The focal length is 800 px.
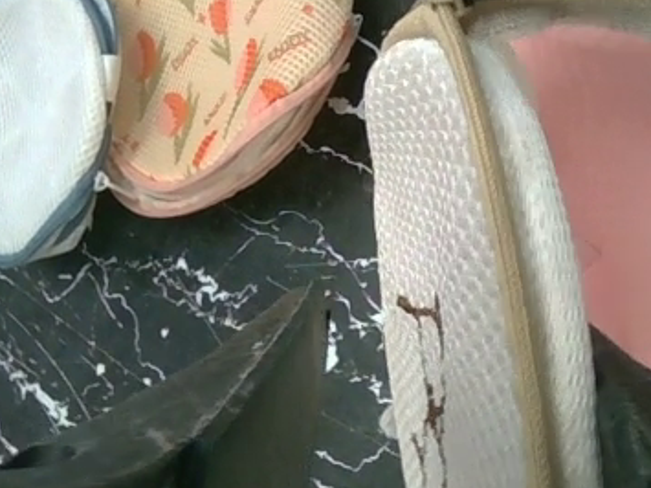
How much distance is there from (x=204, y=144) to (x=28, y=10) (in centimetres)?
15.0

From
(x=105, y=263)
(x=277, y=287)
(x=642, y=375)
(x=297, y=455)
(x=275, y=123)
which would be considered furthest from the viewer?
(x=105, y=263)

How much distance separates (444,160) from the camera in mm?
116

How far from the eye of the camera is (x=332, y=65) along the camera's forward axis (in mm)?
357

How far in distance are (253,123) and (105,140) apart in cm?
10.3

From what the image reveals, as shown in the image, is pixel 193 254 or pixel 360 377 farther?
pixel 193 254

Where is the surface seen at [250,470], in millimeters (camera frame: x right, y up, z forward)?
(-8, -26, 93)

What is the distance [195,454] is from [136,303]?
381 mm

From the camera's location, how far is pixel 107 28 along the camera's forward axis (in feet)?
1.389

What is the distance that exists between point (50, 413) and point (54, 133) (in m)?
0.156

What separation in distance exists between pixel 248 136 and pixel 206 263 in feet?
0.317

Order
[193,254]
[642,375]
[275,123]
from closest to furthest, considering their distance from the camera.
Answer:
[642,375] → [275,123] → [193,254]

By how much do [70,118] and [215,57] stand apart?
8.0 cm

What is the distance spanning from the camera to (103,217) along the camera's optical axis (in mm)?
476

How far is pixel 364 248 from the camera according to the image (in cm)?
37.3

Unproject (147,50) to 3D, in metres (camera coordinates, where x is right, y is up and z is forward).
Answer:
(-0.097, 0.108, 0.455)

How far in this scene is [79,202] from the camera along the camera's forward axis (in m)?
0.417

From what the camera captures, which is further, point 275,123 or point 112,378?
point 112,378

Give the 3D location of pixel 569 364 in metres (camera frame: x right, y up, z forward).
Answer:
(0.032, -0.016, 0.101)

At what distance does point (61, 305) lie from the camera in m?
0.482

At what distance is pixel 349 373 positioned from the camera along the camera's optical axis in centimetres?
36.5

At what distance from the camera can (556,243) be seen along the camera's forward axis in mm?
103

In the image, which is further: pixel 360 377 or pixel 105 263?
pixel 105 263
